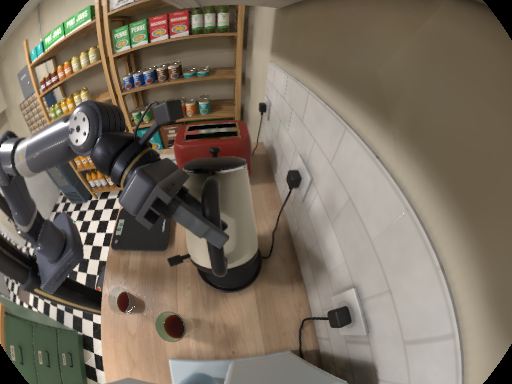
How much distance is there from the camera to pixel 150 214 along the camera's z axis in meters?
0.166

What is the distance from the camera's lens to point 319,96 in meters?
0.302

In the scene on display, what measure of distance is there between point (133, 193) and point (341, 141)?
0.285 metres

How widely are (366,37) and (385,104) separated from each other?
4.07 inches

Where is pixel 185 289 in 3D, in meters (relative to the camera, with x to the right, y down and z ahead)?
(-0.190, 0.263, 0.408)

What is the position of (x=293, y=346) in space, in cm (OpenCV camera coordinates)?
(9.4, 38.9, 32.6)

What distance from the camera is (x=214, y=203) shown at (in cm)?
21.5

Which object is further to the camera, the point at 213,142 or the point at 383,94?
the point at 213,142

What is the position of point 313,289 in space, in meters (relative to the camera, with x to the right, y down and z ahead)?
(0.140, 0.237, 0.376)

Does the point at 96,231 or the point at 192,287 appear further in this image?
the point at 96,231

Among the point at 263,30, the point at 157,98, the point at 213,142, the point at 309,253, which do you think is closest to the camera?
the point at 309,253

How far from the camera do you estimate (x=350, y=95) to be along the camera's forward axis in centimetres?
21.5

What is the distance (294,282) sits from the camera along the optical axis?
44.4 cm

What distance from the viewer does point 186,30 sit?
70.8 cm

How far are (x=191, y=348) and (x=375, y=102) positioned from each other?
1.983 feet

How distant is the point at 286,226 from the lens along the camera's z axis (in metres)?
0.561

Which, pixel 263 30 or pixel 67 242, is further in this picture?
pixel 263 30

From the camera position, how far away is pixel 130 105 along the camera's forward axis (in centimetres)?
127.3

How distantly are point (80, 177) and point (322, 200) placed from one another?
2269 millimetres

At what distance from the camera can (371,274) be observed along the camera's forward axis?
0.629 feet

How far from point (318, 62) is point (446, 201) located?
0.323 metres

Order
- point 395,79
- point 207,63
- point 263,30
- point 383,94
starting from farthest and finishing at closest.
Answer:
point 207,63 → point 263,30 → point 383,94 → point 395,79

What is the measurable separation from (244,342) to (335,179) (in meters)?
0.426
